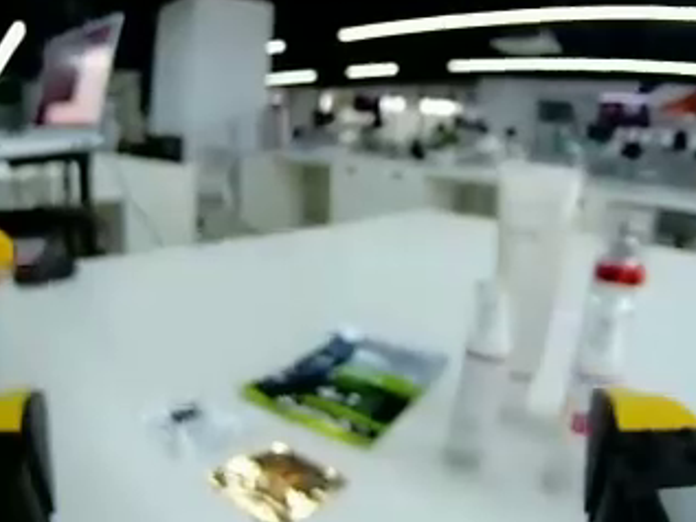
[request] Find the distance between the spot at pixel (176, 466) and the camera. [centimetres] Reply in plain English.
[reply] The spot at pixel (176, 466) sits 26.6 centimetres from the camera.
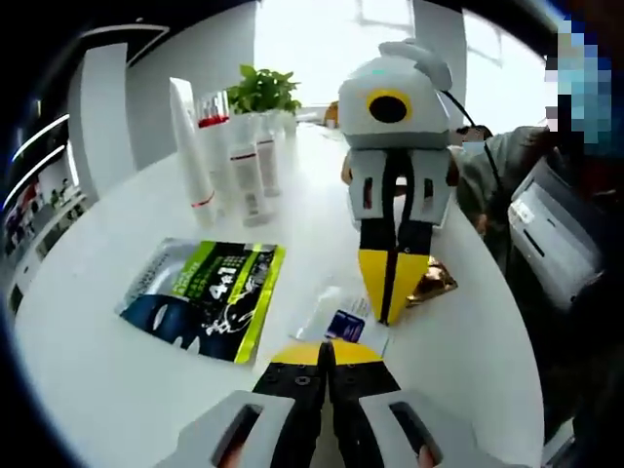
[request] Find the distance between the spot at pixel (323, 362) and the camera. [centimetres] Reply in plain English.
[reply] The spot at pixel (323, 362) sits 8.6 centimetres from the camera.
